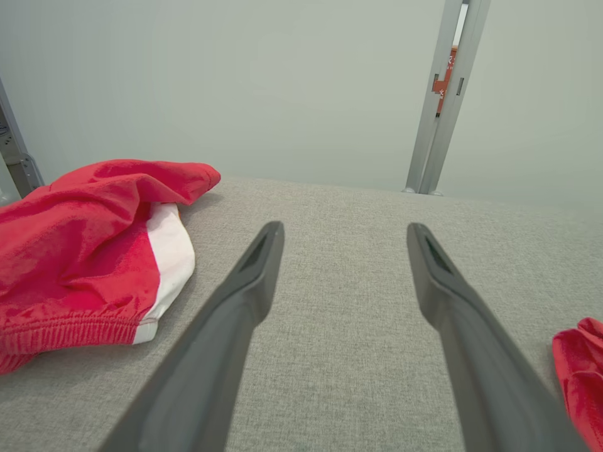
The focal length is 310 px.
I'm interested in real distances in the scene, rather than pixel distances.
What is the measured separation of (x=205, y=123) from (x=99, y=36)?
0.853 feet

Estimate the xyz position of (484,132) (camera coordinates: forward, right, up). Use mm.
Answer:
(629, 402, 206)

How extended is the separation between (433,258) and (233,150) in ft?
2.317

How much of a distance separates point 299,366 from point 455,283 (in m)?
0.155

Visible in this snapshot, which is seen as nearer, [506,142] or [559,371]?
[559,371]

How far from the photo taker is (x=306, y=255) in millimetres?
292

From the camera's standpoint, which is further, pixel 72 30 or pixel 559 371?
pixel 72 30

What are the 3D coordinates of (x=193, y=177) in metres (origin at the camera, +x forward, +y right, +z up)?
(0.340, -0.115, 0.053)

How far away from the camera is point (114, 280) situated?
0.227 metres

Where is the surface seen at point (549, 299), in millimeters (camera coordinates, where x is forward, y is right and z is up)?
(246, 217, -65)

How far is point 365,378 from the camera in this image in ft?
0.641

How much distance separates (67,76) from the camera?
69.2 cm

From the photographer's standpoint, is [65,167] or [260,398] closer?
[260,398]

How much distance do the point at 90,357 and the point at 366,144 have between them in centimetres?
61.4

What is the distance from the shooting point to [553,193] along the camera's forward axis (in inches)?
26.65

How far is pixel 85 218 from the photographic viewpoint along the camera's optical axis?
0.743 ft

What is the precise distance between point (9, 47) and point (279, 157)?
0.624 meters

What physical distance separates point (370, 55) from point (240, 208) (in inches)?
17.15

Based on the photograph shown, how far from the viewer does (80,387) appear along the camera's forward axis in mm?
196

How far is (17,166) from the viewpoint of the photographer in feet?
2.732

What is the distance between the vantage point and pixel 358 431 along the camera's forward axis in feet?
0.566

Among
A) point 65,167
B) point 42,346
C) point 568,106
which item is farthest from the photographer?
point 65,167

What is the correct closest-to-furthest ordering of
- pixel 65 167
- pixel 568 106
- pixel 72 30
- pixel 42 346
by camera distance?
pixel 42 346
pixel 568 106
pixel 72 30
pixel 65 167
